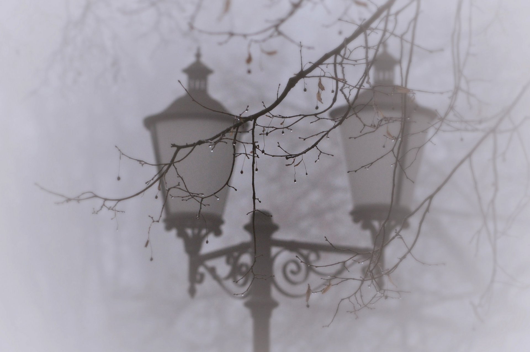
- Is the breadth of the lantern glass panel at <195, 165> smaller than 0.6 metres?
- Yes
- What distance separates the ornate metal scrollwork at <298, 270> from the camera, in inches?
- Approximately 123.4 inches
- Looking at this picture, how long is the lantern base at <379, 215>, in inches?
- Approximately 11.1 inches
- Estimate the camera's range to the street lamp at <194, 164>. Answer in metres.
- Approximately 3.045 metres
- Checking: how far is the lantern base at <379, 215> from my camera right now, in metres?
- Approximately 3.138 metres
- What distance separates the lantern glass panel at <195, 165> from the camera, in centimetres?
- Approximately 304.5 centimetres
